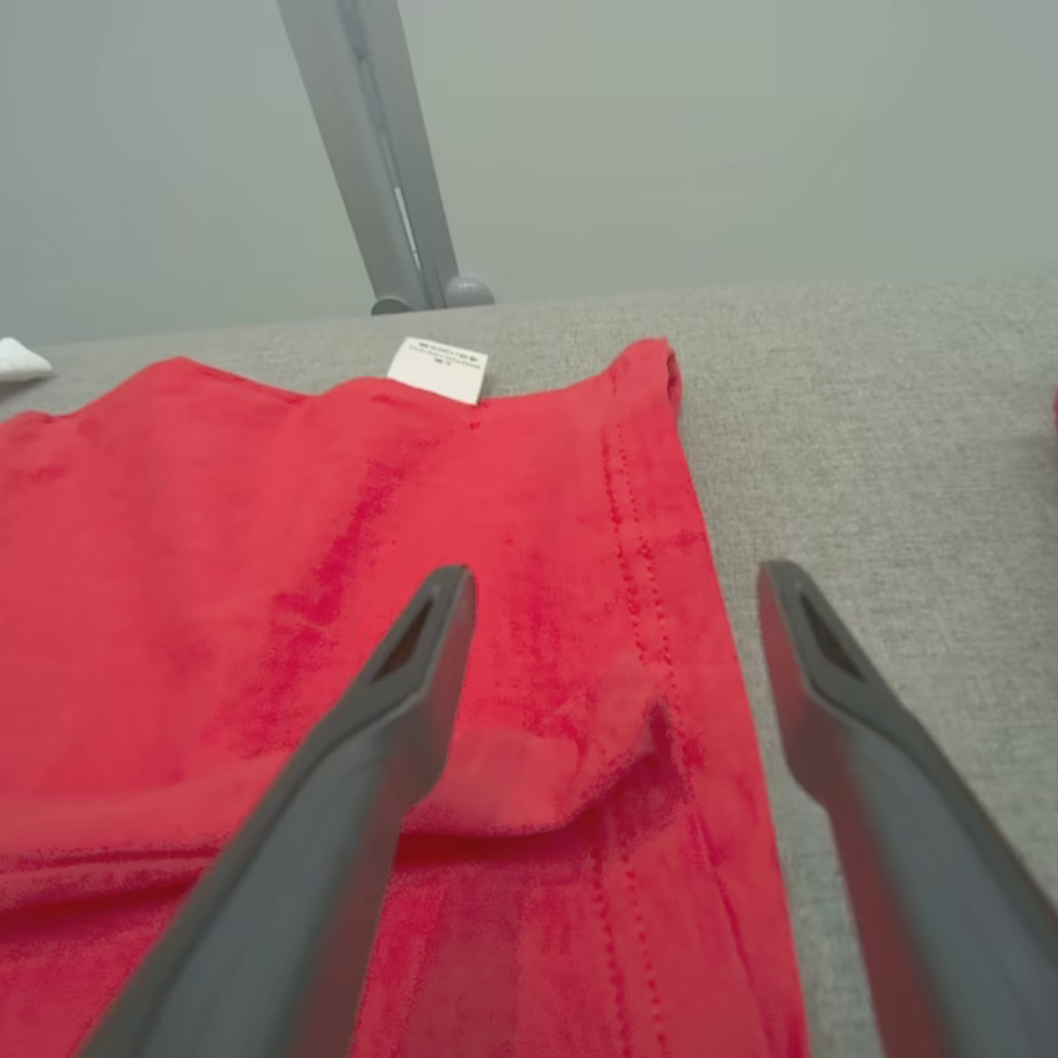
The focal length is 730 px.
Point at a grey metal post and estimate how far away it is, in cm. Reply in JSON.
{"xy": [376, 146], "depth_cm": 52.5}
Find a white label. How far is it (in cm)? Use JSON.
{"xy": [440, 366], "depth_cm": 21.6}
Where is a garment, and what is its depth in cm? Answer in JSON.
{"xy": [162, 559], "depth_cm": 16.4}
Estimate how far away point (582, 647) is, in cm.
13.8
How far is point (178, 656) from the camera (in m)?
0.145
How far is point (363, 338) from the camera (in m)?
0.277
